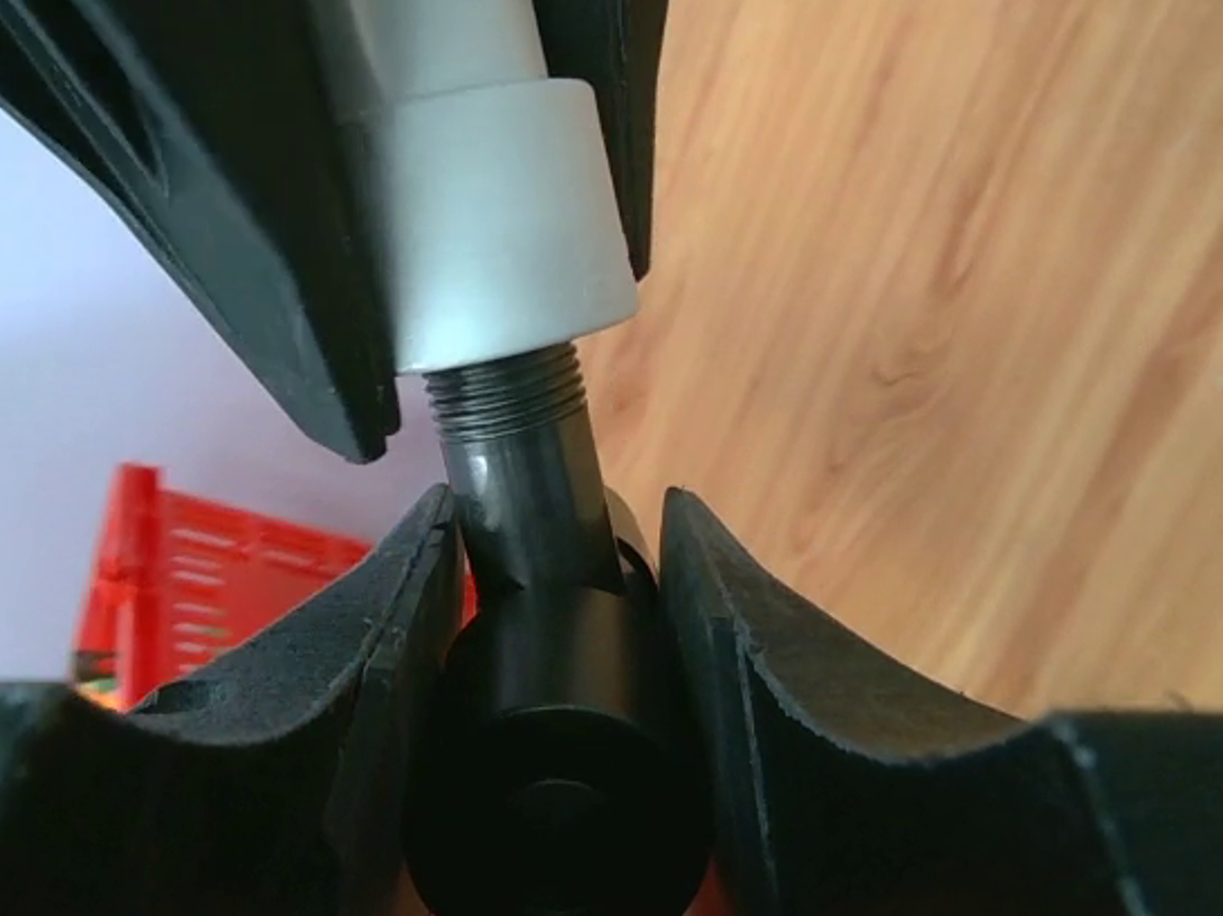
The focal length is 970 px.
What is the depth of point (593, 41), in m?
0.120
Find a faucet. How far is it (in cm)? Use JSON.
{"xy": [535, 605], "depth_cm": 9.5}
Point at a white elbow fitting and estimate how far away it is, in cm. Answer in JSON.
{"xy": [470, 178], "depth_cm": 10.3}
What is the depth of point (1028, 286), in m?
0.323
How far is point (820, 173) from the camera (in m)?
0.434
